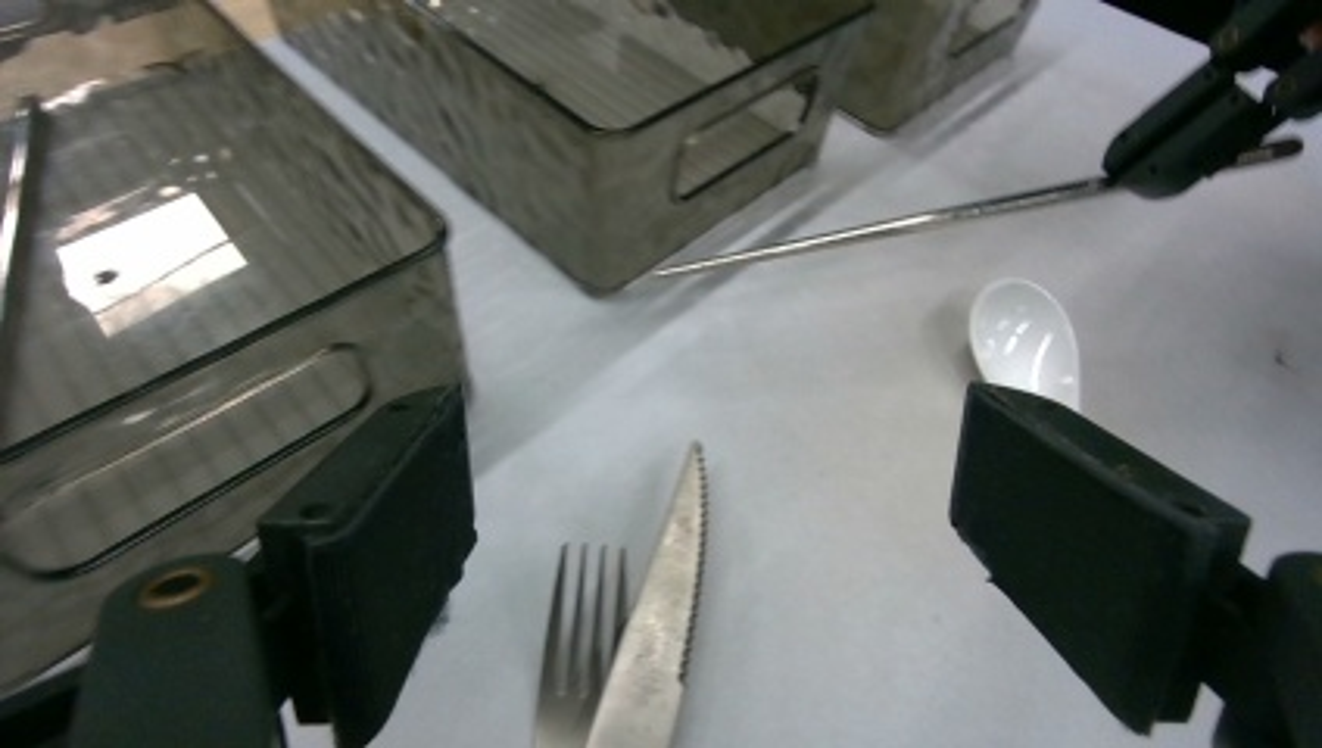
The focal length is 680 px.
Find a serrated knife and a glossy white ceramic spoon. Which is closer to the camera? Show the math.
Serrated knife: at (643, 687), depth ~ 17.4 cm
Glossy white ceramic spoon: at (1021, 331), depth ~ 25.6 cm
Compare the depths: 17.4 < 25.6
Closer: serrated knife
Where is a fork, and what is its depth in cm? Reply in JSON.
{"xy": [575, 659], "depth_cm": 18.5}
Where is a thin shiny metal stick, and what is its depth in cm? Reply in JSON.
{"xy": [921, 222], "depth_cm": 27.6}
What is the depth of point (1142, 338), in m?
0.28
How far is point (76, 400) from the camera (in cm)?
21.8
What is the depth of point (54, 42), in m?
0.29
